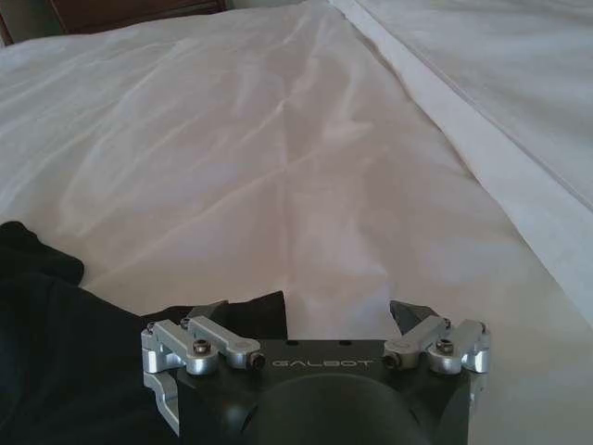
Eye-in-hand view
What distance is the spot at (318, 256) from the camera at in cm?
25.1 centimeters.

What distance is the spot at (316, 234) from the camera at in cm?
26.9 centimeters.

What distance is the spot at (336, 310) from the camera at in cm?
21.4 centimeters.

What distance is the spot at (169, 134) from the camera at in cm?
44.1 centimeters.

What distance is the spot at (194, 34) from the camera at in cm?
91.0 centimeters.

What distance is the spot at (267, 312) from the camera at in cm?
21.1 centimeters.

